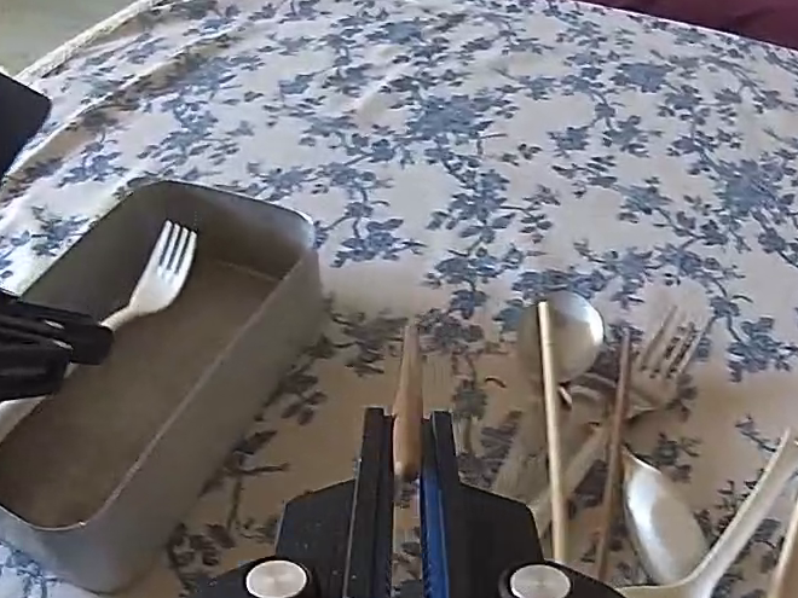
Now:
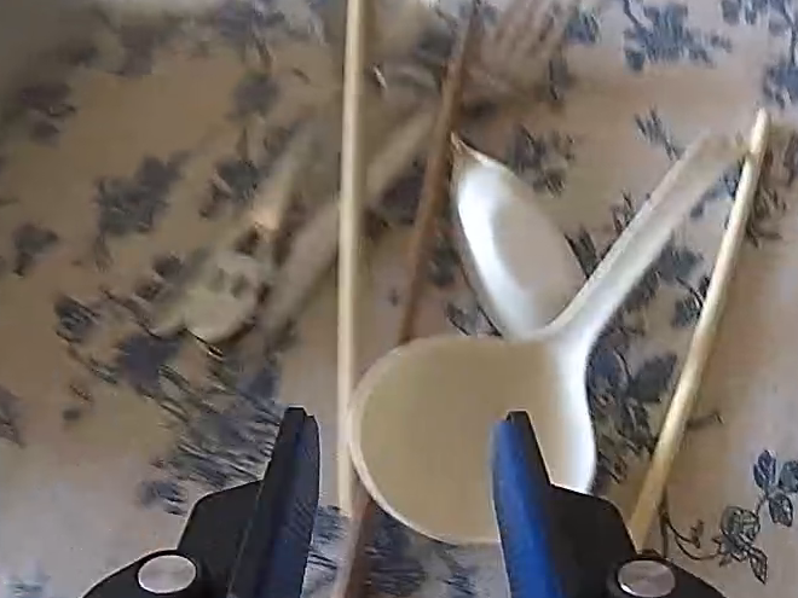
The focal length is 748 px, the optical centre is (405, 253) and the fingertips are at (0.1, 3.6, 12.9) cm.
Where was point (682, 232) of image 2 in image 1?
[772, 508]
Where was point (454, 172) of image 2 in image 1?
[625, 474]
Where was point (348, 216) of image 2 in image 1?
[556, 505]
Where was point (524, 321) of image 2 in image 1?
[671, 575]
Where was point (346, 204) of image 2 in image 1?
[554, 496]
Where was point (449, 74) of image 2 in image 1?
[617, 397]
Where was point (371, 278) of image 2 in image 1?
[571, 545]
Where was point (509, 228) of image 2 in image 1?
[664, 515]
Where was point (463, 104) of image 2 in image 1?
[626, 419]
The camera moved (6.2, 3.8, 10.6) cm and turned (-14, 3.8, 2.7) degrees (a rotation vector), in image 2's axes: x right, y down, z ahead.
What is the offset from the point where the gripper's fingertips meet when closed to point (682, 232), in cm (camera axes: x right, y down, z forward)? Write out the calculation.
Same point in image 1: (772, 508)
Lens distortion: too large to triangulate
Depth ≈ 22.1 cm
Right of the camera ≈ 8.6 cm
Down from the camera ≈ -0.6 cm
From the fingertips = (right, down, depth) − fingertips = (8.6, -0.6, 22.1) − (0.1, 3.6, 12.9) = (8.5, -4.2, 9.2) cm
Between the fingers? no
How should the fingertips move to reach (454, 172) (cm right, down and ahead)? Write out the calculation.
Same point in image 1: (625, 474)
Lens distortion: too large to triangulate
Depth ≈ 21.5 cm
Right of the camera = (x − centre x) × depth ÷ focal length = (454 − 405) × 21.5 ÷ 748 = 1.4 cm
Down from the camera = (y − centre y) × depth ÷ focal length = (172 − 253) × 21.5 ÷ 748 = -2.3 cm
From the fingertips = (right, down, depth) − fingertips = (1.4, -2.3, 21.5) − (0.1, 3.6, 12.9) = (1.3, -5.9, 8.6) cm
Between the fingers? no
